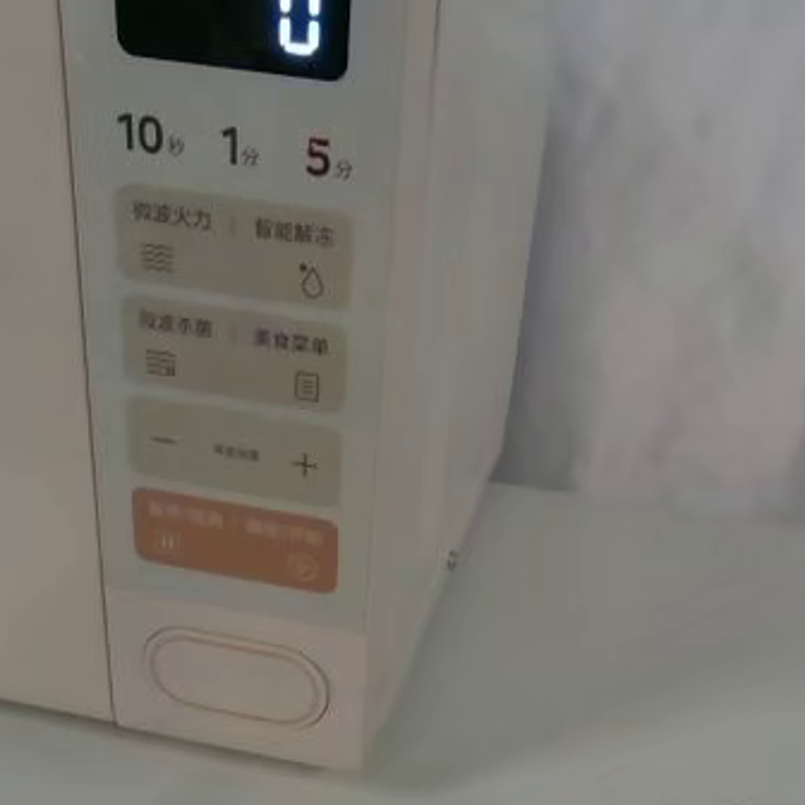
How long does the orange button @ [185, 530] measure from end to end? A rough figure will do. 6 cm
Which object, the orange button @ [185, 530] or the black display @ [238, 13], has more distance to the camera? the orange button
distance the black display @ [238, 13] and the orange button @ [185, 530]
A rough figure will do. 13 cm
